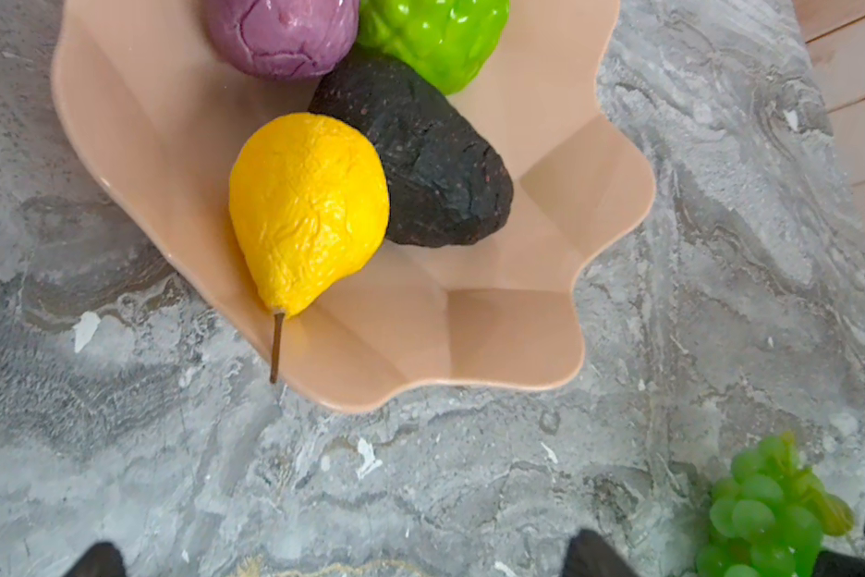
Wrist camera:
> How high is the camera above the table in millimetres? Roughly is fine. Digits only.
228
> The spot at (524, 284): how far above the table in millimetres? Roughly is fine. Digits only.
44
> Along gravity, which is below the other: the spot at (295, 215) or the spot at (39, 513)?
spot at (39, 513)
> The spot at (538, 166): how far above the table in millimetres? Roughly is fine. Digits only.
34
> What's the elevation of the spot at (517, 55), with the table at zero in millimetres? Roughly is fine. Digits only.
33
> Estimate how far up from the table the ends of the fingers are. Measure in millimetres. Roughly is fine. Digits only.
137
